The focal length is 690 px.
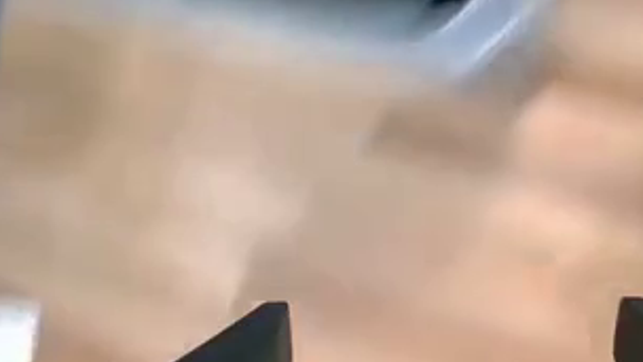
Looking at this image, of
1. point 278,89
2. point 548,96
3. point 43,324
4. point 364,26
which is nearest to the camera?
point 364,26

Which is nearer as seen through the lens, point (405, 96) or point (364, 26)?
point (364, 26)

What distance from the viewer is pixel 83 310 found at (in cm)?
38.4

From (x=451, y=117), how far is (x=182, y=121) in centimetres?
14.3

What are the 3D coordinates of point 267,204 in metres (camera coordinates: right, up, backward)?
(-0.025, -0.012, -0.344)

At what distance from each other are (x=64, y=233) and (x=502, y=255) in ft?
0.791

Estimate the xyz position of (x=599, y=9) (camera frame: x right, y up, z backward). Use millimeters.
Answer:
(121, 74, -287)

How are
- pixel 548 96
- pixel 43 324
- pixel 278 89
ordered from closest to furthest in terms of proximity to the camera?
pixel 548 96
pixel 278 89
pixel 43 324

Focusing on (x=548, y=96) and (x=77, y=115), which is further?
(x=77, y=115)

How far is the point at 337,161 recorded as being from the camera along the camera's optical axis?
331 mm

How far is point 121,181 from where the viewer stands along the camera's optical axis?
0.382m

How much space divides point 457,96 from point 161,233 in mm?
169

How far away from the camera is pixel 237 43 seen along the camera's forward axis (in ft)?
1.183

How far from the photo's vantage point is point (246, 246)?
0.347 m

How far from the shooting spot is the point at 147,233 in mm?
372

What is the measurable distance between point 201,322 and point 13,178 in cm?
14.8

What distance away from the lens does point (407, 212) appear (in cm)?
31.4

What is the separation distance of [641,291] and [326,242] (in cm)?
14.3

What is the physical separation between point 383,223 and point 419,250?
0.021m

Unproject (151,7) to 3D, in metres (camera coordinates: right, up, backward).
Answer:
(-0.090, 0.093, -0.386)

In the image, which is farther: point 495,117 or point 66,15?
point 66,15

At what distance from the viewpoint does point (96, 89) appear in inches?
15.56

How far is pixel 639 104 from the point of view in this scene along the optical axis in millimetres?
277
